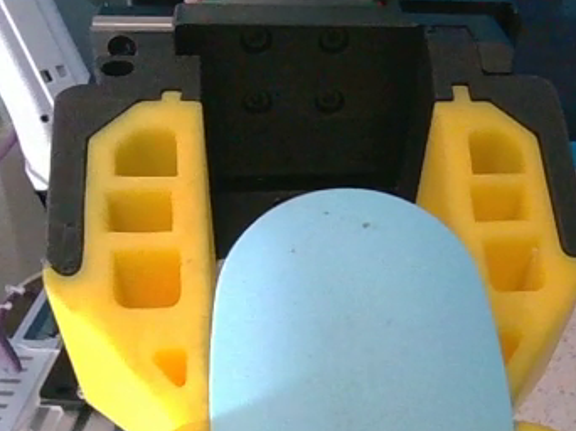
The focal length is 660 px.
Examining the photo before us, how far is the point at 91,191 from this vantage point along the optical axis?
115 mm

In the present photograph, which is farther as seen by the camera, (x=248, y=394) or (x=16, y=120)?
(x=16, y=120)

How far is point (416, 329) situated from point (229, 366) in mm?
26

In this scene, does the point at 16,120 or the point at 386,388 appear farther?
the point at 16,120

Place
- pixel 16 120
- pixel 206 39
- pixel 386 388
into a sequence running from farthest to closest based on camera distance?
pixel 16 120, pixel 206 39, pixel 386 388

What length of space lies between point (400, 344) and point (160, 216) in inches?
1.99

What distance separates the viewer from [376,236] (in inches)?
3.89

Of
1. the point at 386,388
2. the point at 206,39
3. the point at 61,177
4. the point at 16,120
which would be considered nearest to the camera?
the point at 386,388

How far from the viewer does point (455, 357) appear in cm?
8.8

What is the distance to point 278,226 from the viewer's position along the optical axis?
0.331 ft

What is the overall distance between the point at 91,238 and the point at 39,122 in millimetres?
363

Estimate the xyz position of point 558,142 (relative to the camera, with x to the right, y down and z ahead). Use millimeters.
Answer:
(52, -14, 123)

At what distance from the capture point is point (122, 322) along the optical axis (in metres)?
0.105

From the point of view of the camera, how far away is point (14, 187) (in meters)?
0.734

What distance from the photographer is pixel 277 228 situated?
10.1 cm

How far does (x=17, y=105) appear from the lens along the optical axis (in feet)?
1.476

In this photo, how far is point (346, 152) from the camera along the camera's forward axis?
15.8cm

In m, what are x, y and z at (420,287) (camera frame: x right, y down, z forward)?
(0.019, 0.010, 0.094)

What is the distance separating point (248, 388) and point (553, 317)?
0.177ft

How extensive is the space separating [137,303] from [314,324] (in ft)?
0.123

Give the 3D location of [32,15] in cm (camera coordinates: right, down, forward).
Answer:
(-15.8, -12.5, 43.1)

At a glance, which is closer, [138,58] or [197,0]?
[138,58]

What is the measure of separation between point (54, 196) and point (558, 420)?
0.442 meters
